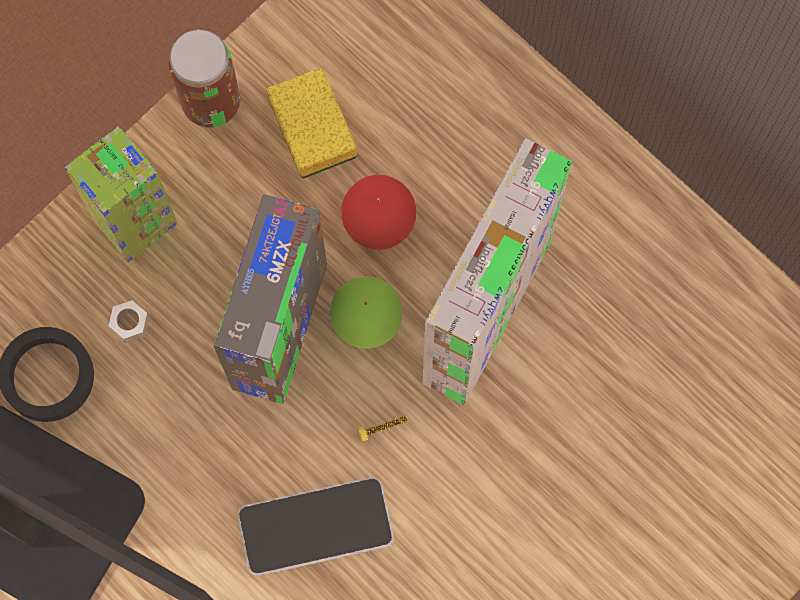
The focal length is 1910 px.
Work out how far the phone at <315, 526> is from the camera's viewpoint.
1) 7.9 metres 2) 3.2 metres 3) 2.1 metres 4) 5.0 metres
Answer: 3
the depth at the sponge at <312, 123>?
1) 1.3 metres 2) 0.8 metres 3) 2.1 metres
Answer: 3
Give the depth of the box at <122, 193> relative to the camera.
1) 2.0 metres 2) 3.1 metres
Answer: 1
